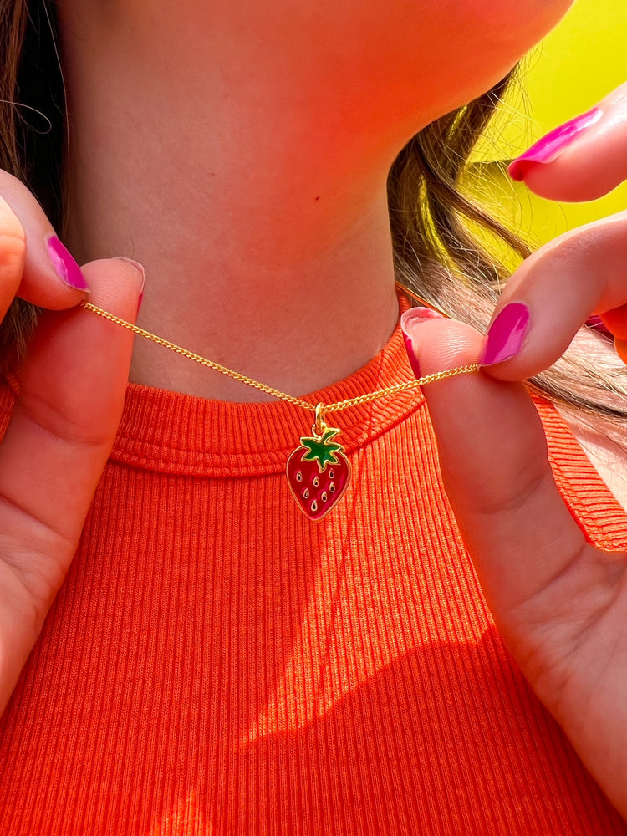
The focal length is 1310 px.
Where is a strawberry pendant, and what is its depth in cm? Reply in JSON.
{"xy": [318, 470], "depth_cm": 24.9}
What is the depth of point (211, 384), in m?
0.281
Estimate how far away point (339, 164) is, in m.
0.262
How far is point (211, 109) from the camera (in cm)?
25.5
